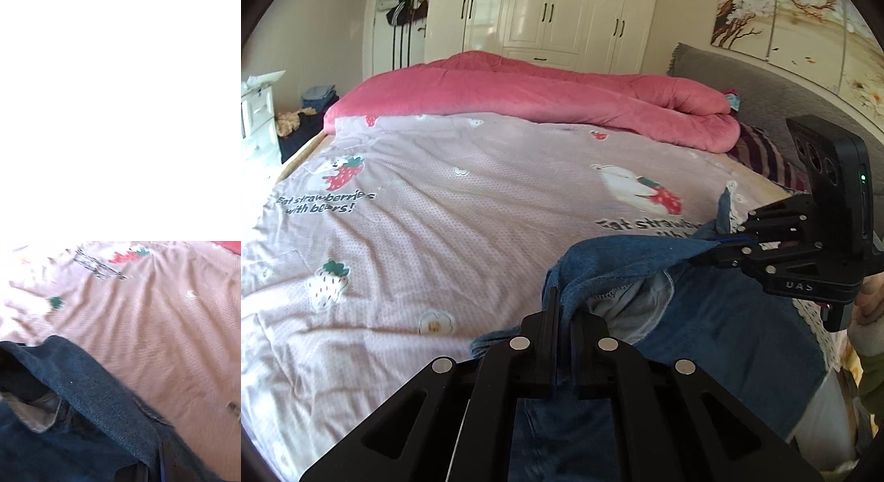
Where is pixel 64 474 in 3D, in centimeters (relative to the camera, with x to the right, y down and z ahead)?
(-5.3, 9.7, 18.1)

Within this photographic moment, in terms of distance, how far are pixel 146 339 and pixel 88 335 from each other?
0.085 meters

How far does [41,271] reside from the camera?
526 mm

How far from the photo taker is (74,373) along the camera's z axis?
0.138 meters

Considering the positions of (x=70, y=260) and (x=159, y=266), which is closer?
(x=159, y=266)

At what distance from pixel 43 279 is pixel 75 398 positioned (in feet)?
1.459

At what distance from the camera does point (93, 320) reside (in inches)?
13.94

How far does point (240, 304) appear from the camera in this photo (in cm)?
35.1

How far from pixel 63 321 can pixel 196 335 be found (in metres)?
0.206

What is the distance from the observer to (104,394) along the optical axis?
127 millimetres

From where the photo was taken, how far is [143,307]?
14.36 inches

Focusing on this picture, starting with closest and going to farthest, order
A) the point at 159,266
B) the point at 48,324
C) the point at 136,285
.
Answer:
the point at 48,324 < the point at 136,285 < the point at 159,266

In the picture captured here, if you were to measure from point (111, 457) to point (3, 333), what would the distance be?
0.983 ft

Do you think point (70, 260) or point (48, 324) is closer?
point (48, 324)

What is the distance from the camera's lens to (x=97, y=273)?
1.582ft

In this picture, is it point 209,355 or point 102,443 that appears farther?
point 209,355

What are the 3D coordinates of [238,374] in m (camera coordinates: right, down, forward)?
(0.141, 0.013, 0.249)

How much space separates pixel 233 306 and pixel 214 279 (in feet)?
0.341

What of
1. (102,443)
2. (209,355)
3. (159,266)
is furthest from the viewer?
(159,266)

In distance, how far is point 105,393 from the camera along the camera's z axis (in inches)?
5.04

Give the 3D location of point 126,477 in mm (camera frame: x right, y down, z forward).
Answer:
(1, 47, 85)

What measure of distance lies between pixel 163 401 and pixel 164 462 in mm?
152

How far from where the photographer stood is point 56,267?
1.746 feet
